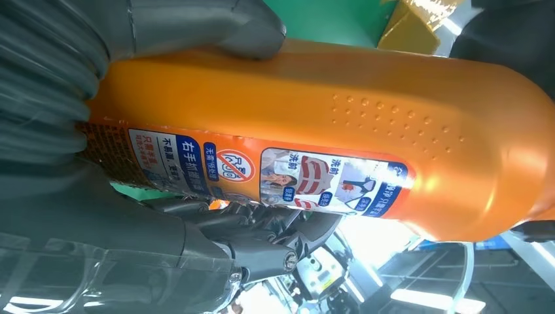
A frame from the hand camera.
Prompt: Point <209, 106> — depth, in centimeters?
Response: Point <209, 106> sits about 9.7 centimeters away.

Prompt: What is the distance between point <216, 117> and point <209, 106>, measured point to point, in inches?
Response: approx 0.2 inches

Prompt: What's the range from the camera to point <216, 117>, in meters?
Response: 0.097 meters.

